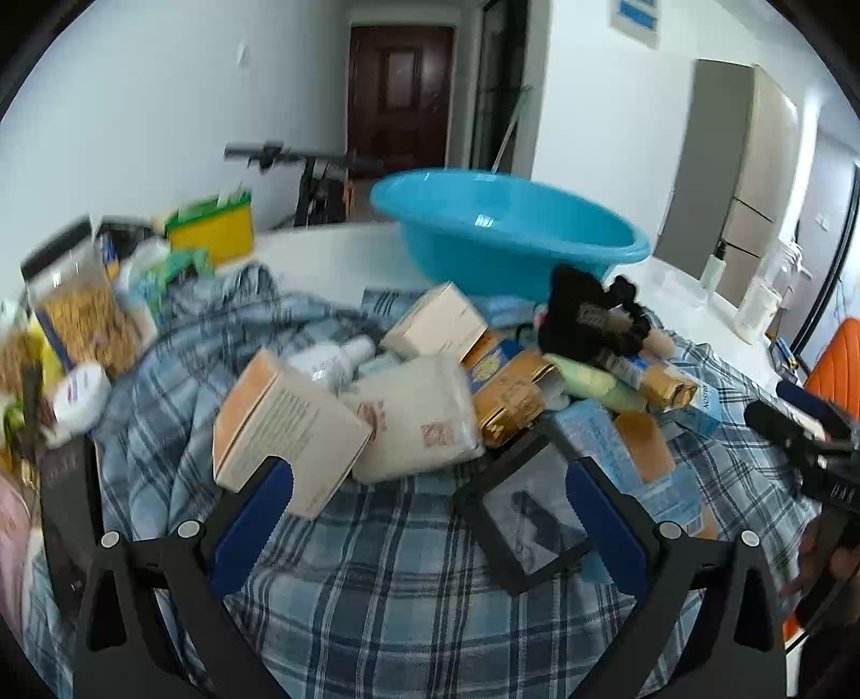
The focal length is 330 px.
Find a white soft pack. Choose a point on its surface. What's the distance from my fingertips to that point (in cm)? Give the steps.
Where the fingertips would meet: pixel (428, 449), depth ≈ 13.1 cm
White soft pack: pixel (425, 414), depth ≈ 16.9 cm
Ahead = object depth - fingertip depth = 16.9 - 13.1 = 3.8 cm
Right of the fingertips ≈ -0.2 cm
Down from the fingertips ≈ -0.8 cm
Straight-line distance = √(ahead² + right² + down²) = √(3.8² + (-0.2)² + (-0.8)²) = 3.9 cm
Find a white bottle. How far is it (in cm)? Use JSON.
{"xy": [336, 363], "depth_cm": 22.0}
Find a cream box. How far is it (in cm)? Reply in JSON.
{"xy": [285, 425], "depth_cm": 13.3}
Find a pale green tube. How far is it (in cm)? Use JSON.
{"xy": [597, 385], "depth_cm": 21.5}
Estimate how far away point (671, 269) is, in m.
0.520
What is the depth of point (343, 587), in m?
0.134
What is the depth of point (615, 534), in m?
0.067
